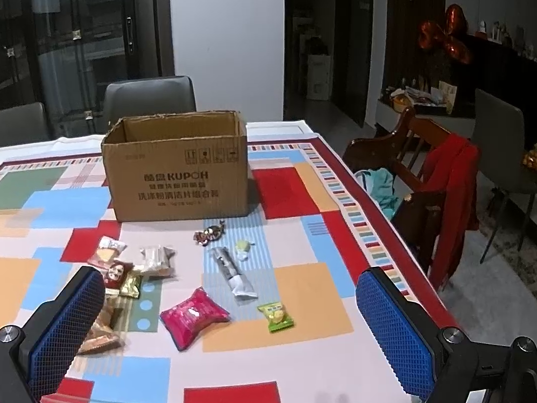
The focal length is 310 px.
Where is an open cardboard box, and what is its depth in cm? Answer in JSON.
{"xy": [179, 174], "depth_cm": 48.2}
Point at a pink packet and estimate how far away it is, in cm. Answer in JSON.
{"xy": [195, 315], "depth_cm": 33.0}
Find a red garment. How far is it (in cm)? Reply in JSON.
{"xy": [450, 204], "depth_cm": 62.7}
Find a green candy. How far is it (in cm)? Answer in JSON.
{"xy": [276, 316], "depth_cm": 34.0}
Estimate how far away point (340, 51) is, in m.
3.283
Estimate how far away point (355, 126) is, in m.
2.975
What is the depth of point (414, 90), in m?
2.215
